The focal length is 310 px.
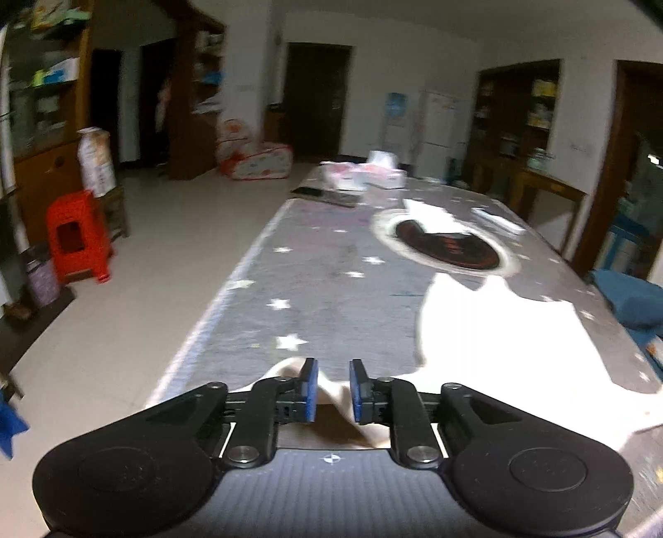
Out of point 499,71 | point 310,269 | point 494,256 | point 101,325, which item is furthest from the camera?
point 499,71

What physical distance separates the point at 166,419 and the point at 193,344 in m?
0.233

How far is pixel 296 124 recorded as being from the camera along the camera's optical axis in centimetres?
435.0

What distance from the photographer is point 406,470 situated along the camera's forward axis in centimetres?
5.6

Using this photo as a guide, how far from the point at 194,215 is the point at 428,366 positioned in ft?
8.134

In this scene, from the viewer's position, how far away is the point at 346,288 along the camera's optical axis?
0.399m

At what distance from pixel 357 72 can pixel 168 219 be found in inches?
144.50

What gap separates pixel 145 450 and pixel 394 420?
2.52 inches

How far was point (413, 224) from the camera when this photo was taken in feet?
2.108

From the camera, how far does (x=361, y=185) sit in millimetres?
812

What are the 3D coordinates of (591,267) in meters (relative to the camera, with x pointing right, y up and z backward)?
(2.289, 0.207, -2.012)

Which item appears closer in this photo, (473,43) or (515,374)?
(515,374)

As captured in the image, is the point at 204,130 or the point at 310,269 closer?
the point at 310,269

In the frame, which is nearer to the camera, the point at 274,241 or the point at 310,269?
the point at 310,269

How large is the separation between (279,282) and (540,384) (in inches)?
13.34

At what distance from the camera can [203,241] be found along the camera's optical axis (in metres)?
1.952

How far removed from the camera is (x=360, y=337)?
12.61 inches

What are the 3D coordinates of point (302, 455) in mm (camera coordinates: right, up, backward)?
(-7, -37, -61)

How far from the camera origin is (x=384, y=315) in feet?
1.173

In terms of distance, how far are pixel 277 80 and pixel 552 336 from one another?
16.365ft

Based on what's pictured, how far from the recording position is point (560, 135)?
2.086 metres

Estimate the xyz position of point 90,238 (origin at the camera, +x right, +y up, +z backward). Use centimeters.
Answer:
(-132.6, 29.1, -128.2)

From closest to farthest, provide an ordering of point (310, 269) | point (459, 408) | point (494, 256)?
point (459, 408)
point (310, 269)
point (494, 256)
